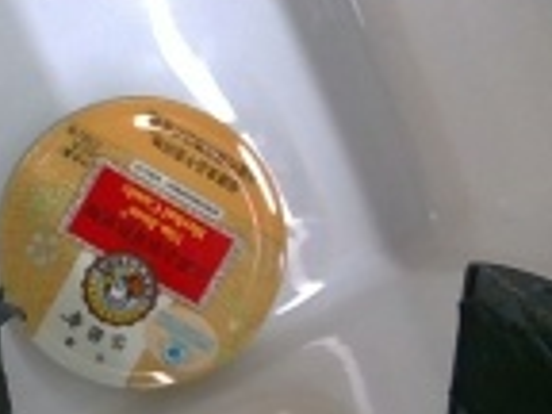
Input: Please tell me the depth of the spot at pixel (346, 197) as seen from the camera. In inches, please.
Output: about 9.1 inches
Input: Measure the straight-line distance from the spot at pixel (55, 331) to the spot at pixel (354, 281). In inches, please.
Output: about 3.2 inches
Input: Range to the round yellow tin at (139, 247) (inches)?
Output: about 8.1 inches
